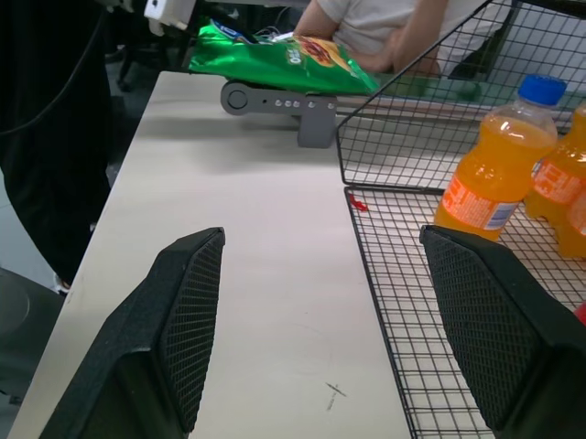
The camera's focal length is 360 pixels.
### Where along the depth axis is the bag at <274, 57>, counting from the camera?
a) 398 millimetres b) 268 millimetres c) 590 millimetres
a)

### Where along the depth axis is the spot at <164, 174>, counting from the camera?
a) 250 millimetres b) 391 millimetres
b)

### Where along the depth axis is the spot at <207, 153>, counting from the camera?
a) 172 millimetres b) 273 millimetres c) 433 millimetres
c)

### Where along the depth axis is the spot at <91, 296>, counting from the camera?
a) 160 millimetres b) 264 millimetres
b)

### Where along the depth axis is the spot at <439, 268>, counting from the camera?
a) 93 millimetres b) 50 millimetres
a)

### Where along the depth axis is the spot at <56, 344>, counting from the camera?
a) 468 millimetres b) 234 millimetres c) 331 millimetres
b)

